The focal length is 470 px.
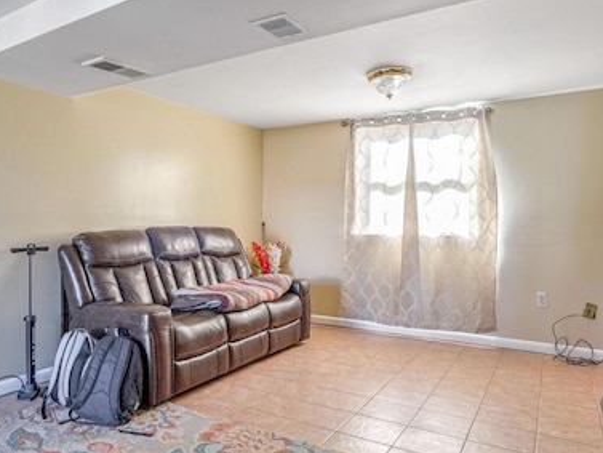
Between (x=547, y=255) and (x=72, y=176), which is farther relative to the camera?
(x=547, y=255)

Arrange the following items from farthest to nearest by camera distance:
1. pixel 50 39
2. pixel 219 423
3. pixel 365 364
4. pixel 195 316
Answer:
pixel 365 364
pixel 195 316
pixel 219 423
pixel 50 39

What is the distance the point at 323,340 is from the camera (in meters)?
4.62

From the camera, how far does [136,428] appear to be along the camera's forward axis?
2464 mm

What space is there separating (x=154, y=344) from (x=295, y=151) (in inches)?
130

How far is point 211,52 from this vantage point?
248 centimetres

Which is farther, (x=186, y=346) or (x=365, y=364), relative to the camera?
(x=365, y=364)

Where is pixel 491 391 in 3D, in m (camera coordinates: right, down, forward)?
(1.24, 1.10, 3.47)

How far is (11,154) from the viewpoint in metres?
2.85

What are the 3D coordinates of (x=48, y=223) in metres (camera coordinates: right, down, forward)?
(-1.81, -0.02, 3.12)

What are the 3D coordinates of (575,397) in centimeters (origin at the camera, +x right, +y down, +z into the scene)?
(172, 110, 344)

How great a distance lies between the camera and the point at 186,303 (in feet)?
11.2

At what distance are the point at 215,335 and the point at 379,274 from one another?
226 centimetres

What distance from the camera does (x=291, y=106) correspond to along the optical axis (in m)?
4.52

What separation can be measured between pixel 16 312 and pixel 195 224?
6.54ft

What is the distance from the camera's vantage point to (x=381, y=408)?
3031 mm

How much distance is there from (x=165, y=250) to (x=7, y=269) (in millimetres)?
1244

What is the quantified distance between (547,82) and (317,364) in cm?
286

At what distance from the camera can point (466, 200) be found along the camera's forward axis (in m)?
4.67

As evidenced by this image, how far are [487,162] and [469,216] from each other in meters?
0.51

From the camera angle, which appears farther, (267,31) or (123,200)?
(123,200)

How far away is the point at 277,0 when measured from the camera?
1923 millimetres

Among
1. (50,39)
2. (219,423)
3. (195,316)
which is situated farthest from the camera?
(195,316)
